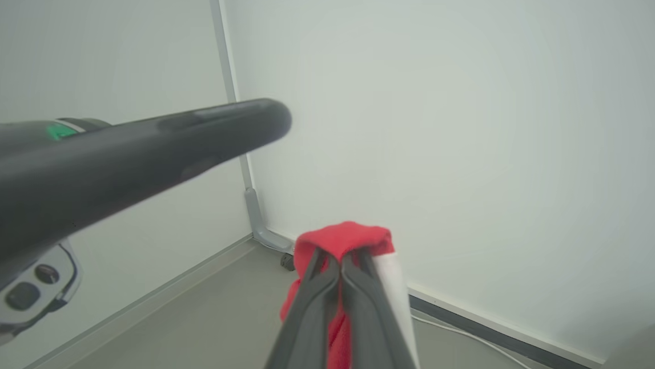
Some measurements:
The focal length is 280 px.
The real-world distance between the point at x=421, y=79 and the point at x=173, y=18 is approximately 59 cm.
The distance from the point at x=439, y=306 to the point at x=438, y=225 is 23 cm.
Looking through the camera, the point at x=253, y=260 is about 98 cm away.
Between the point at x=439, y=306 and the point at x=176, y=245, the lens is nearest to the point at x=439, y=306.
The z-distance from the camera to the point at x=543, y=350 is 57 cm.
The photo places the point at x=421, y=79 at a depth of 55 cm.
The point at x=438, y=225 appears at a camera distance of 63 cm.
